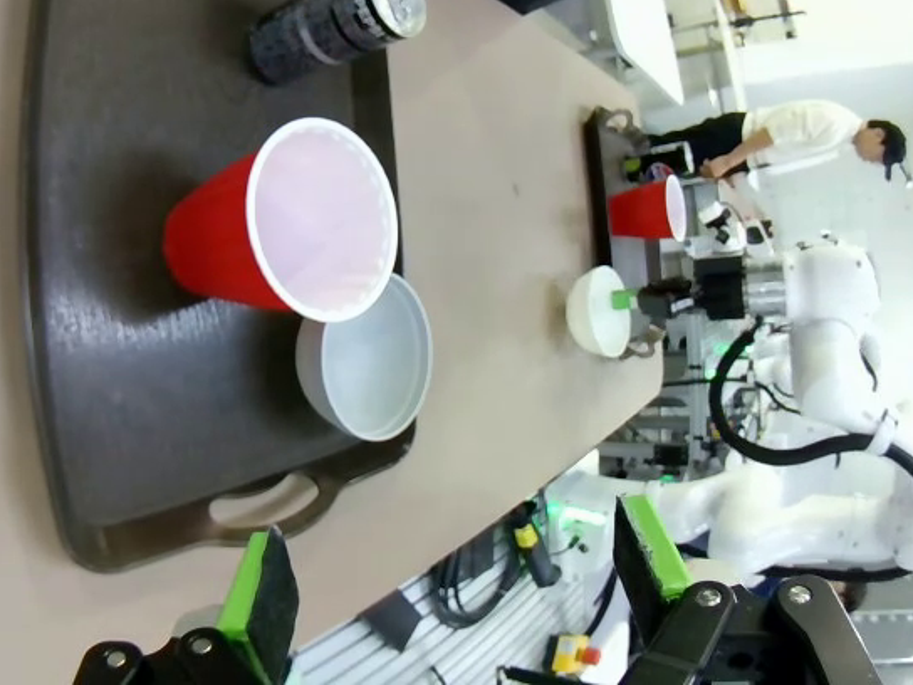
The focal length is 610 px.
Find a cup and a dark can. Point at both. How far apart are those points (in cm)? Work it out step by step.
Cup: at (292, 230), depth: about 34.6 cm
Dark can: at (370, 9), depth: about 35.0 cm
Offset across the image: about 14.7 cm
Depth offset = 35.0 - 34.6 = 0.4 cm
Distance = sqrt(offset across the image^2 + depth offset^2) = sqrt(14.7^2 + 0.4^2) = 14.7 cm
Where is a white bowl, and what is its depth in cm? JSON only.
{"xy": [366, 365], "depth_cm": 44.5}
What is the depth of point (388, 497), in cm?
49.9
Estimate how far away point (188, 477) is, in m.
0.353
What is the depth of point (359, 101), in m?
0.478
